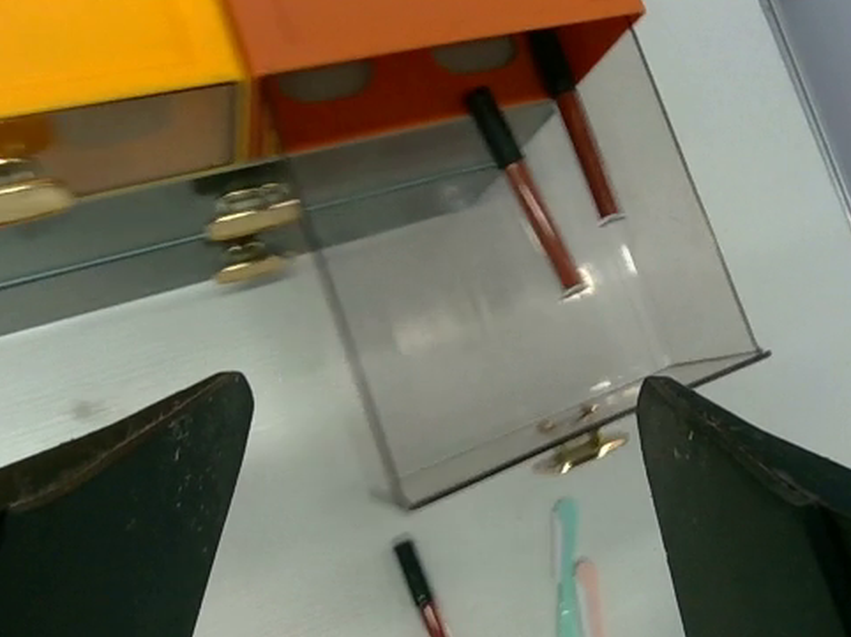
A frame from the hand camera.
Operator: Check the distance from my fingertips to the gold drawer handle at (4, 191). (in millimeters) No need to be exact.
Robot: 159 mm
